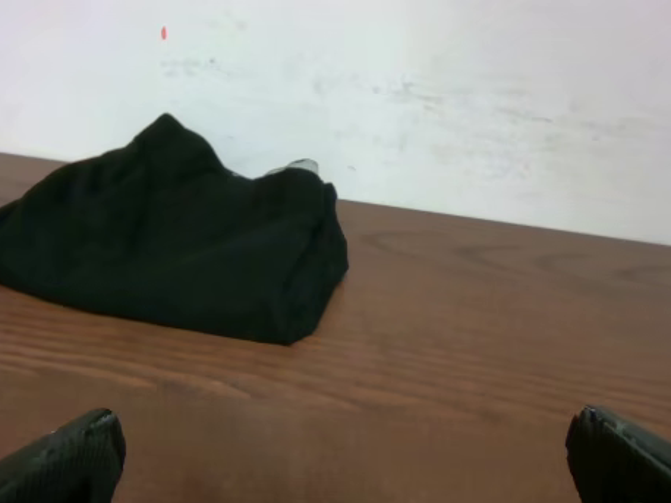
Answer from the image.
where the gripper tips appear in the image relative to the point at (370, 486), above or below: above
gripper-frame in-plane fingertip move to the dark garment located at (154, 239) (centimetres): left: 17, down: 9
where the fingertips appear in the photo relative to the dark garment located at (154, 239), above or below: below
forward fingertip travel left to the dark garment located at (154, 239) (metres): 0.31
